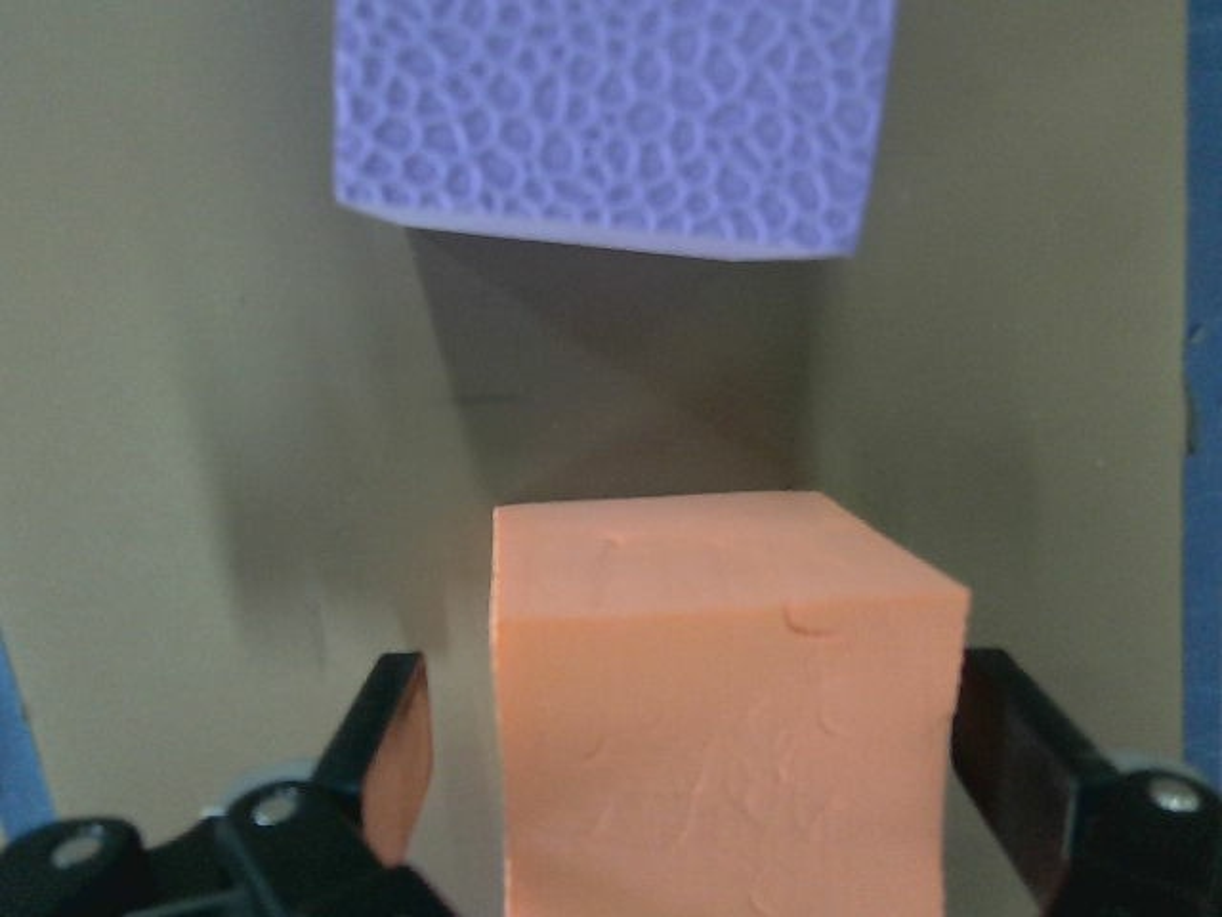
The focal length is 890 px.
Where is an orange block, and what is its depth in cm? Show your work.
Pixel: (728, 667)
Edge pixels: (497, 704), (953, 704)
Apparent size = 953 - 497 = 456 px
Physical size ≈ 6.0 cm
Distance from the camera = focal length × physical size / apparent size = 890 × 6.0 / 456 = 11.7 cm
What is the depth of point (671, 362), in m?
0.16
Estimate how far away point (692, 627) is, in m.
0.11
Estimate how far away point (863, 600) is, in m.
0.11
